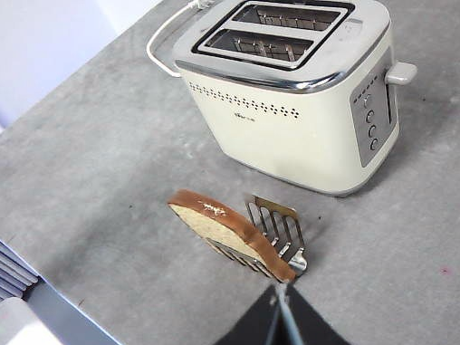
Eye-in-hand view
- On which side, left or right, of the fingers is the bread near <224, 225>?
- Left!
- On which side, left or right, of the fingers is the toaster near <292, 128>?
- Right!
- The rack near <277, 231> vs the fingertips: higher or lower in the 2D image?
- In the 2D image, the rack near <277, 231> appears higher than the fingertips.
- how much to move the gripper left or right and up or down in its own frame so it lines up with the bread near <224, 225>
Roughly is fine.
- It's 0.05 m left and 0.07 m down.
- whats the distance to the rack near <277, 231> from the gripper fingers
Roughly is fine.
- Close to 0.38 m.
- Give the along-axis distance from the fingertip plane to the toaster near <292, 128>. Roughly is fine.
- 0.33 m ahead.
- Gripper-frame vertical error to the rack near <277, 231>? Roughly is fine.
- It's 0.13 m down.
